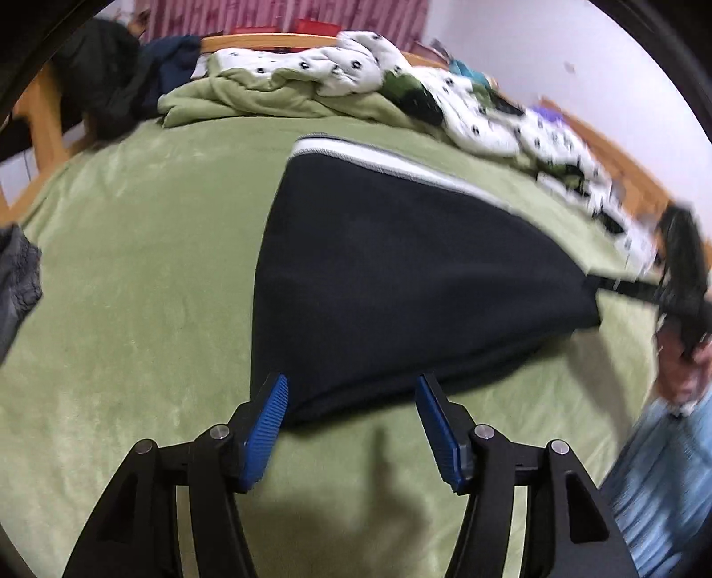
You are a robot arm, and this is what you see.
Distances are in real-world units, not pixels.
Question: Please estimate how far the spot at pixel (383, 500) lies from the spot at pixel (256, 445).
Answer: Around 4.0 inches.

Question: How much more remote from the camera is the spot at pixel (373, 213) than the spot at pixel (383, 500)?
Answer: Around 2.9 inches.

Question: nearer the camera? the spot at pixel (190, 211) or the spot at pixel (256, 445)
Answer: The spot at pixel (256, 445).

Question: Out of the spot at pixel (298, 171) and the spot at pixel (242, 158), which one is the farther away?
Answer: The spot at pixel (242, 158).

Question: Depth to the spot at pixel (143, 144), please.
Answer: Around 15.3 inches.

